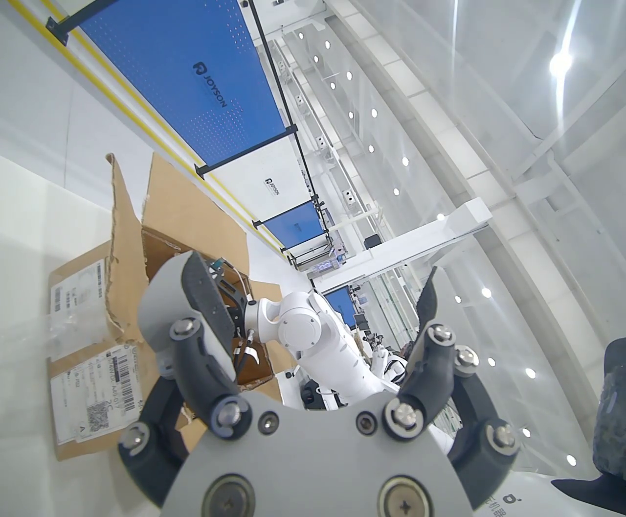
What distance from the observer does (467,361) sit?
3.13 inches

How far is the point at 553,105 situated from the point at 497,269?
3.805 meters

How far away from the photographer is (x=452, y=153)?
5646mm

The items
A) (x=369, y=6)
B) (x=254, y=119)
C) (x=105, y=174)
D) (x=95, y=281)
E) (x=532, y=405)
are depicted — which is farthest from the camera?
(x=369, y=6)

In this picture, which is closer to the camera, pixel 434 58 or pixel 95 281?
pixel 95 281

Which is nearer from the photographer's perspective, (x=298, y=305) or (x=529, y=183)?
(x=298, y=305)

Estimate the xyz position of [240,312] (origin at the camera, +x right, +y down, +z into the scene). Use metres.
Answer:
(-0.134, 0.091, 0.396)

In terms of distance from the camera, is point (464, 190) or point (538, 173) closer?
point (538, 173)

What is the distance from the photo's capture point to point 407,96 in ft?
20.169

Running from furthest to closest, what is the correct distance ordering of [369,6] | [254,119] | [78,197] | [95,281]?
[369,6]
[254,119]
[78,197]
[95,281]

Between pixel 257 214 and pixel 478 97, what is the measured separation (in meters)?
5.666

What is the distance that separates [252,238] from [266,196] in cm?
73.3

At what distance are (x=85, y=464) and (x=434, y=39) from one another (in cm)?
826.9

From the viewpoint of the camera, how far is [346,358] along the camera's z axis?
0.426 m

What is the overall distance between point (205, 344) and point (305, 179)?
3285mm

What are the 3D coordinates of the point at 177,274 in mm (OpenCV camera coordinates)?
(-55, 6, 89)

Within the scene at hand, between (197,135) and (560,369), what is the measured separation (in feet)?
27.237

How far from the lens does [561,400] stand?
16.164 feet

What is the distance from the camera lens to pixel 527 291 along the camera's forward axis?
5353 mm

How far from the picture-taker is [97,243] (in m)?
0.385

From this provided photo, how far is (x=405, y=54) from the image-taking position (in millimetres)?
6376

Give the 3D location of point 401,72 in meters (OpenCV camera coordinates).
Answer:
(2.311, -5.262, 6.355)

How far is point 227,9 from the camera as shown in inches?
54.53
